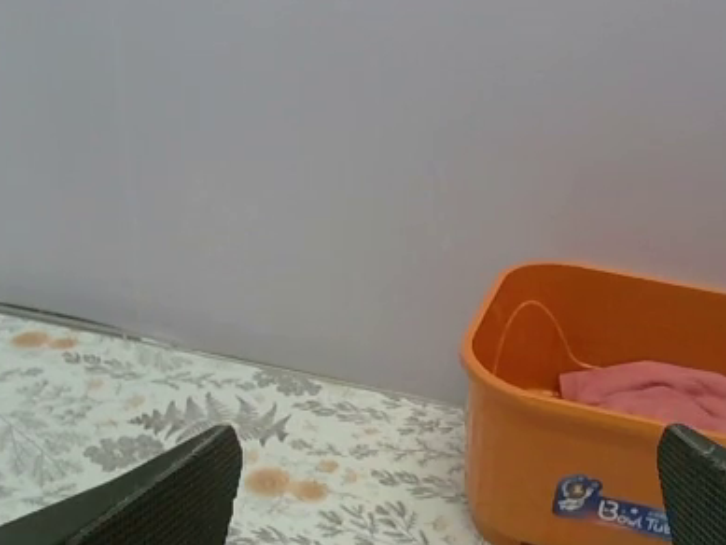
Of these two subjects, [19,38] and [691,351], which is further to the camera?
[19,38]

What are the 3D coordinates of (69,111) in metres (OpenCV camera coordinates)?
(-0.314, -0.172, 0.859)

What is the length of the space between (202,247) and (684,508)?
0.78 meters

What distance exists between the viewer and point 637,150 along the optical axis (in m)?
0.67

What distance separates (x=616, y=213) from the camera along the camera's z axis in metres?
0.70

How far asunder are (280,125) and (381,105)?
0.11 metres

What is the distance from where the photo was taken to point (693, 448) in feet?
0.40

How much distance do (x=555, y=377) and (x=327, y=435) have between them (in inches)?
9.69

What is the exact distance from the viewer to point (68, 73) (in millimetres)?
842

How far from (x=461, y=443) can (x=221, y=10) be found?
1.592ft

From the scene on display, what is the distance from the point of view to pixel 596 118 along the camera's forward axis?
673mm

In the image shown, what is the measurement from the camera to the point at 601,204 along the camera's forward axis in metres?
0.70

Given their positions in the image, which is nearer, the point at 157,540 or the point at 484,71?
the point at 157,540

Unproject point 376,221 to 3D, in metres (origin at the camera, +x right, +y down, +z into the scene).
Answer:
(0.016, -0.052, 0.784)

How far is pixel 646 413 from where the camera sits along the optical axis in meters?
0.65

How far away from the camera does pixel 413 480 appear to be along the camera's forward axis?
66.5 centimetres

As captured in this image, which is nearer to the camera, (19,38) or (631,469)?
(631,469)

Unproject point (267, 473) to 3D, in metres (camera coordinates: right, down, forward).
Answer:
(-0.086, 0.184, 0.670)

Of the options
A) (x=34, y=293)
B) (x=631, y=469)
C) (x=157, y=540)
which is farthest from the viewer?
(x=34, y=293)

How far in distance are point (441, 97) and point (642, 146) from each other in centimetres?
19.5

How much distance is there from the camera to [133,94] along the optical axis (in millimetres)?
825

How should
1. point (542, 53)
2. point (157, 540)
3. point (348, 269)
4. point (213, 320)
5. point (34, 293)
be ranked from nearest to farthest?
point (157, 540) → point (542, 53) → point (348, 269) → point (213, 320) → point (34, 293)

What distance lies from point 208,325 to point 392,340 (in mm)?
231
